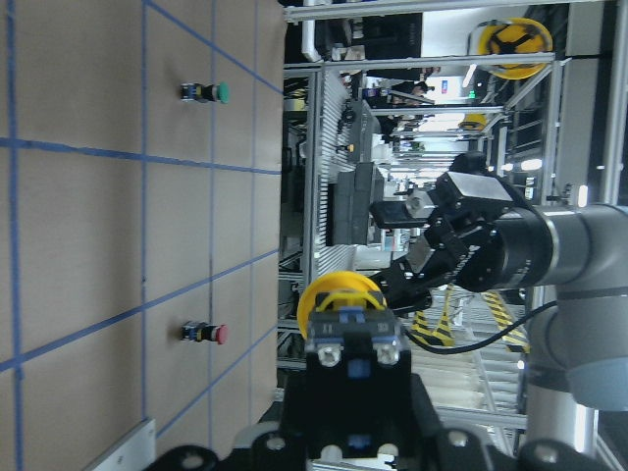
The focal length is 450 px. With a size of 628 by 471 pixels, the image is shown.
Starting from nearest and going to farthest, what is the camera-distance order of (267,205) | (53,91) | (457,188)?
1. (457,188)
2. (53,91)
3. (267,205)

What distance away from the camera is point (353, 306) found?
158 millimetres

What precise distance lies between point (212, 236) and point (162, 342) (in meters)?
0.258

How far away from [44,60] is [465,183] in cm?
49.6

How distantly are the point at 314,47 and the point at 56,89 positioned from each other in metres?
1.625

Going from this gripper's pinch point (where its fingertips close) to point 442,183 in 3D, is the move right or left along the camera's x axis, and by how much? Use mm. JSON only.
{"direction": "right", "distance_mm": 71}

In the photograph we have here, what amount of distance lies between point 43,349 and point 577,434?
62.6 cm

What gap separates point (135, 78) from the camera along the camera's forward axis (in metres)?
0.689

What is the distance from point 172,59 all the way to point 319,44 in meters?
1.438

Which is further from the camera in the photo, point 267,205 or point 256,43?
point 267,205

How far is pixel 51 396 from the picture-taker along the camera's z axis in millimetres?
555

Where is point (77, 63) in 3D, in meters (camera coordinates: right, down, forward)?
(-0.301, -0.219, 0.571)

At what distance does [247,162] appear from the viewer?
1146 mm

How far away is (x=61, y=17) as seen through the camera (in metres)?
0.541

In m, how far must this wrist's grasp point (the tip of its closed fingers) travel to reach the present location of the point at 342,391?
0.034

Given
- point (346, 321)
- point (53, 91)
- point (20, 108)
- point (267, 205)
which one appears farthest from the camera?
point (267, 205)

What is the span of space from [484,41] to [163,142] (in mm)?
1589

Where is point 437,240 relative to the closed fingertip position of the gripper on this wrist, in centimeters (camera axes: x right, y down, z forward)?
(7.7, -5.5, 17.7)

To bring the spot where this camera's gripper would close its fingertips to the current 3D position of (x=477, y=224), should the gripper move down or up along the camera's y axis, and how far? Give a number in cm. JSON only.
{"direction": "up", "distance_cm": 6.7}

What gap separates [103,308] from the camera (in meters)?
0.641

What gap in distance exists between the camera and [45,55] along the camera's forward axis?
0.523 metres

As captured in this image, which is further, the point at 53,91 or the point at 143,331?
the point at 143,331

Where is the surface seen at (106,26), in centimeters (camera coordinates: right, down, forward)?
(-28.6, -28.8, 61.8)

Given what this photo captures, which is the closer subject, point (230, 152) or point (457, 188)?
point (457, 188)

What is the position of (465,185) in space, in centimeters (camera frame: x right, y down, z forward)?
(9.9, -3.4, 30.2)

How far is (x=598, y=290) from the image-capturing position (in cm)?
41.3

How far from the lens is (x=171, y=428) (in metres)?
0.837
